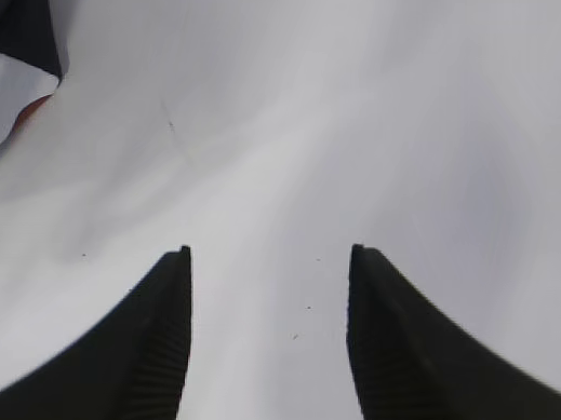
depth of the spot at pixel <425, 42> relative to the spot at pixel <387, 353>, how much more
Give it in metres.
0.199 m
Verify: the spot at pixel <372, 313> has smaller depth from the camera than the spot at pixel <329, 214>. Reply YES or NO.
YES
Distance of the spot at pixel <373, 62> relative to the spot at pixel <189, 139>? Give it in metres.
0.111 m
How far away from the viewer does the spot at pixel <373, 62> sit? Give it in metres.
0.290 m
Depth estimate for the spot at pixel <189, 139>, please. Give it in metres.
0.291 m
Kindly provide the distance between the spot at pixel <329, 214> and the spot at pixel <425, 42>. Give it in metres.
0.109 m
The spot at pixel <176, 8>: more than 0.4 m from the lens or not? Reply YES or NO.
NO
